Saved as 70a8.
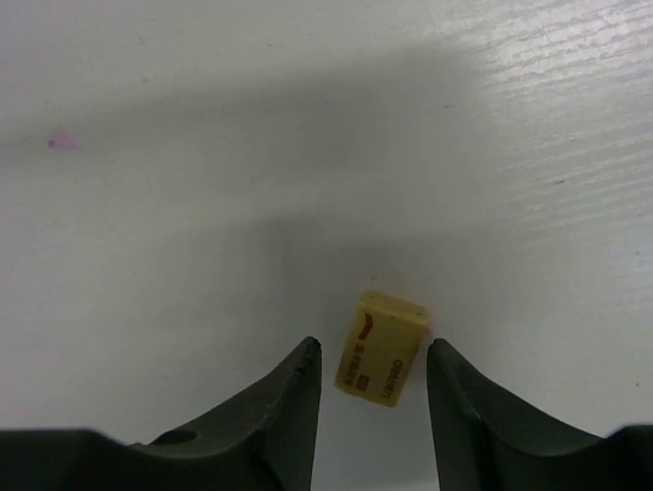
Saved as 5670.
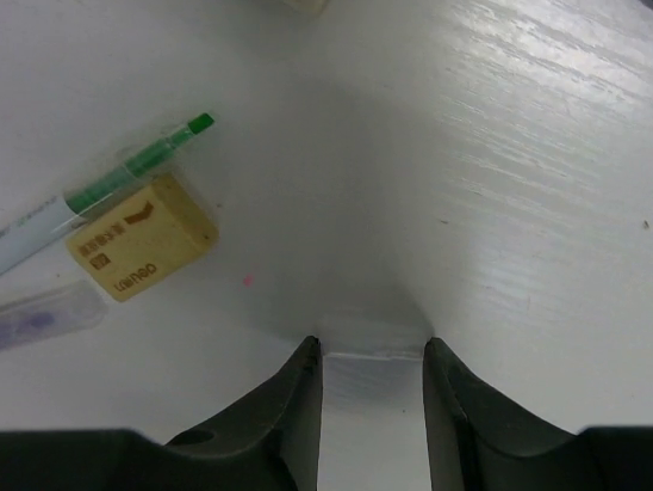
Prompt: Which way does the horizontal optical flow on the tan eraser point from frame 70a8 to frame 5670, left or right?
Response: left

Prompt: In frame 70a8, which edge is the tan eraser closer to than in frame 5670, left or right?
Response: right

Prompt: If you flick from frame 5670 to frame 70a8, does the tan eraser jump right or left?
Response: right

